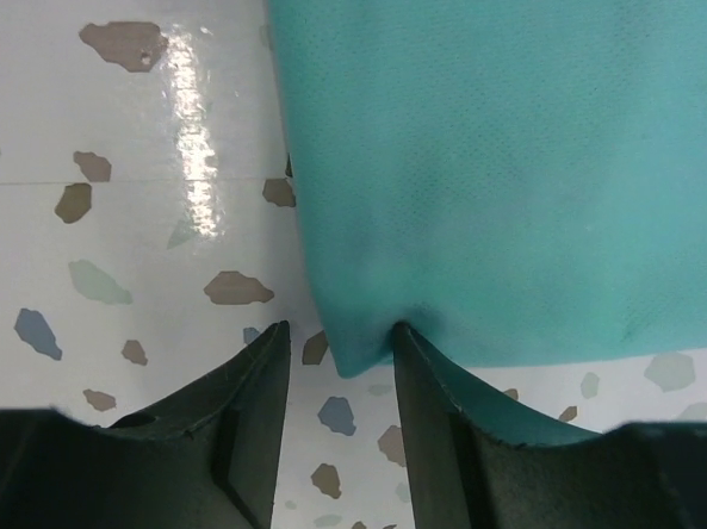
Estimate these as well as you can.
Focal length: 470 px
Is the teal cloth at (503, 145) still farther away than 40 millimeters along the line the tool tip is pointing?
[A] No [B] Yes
A
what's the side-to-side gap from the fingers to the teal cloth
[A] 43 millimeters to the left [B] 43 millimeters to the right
B
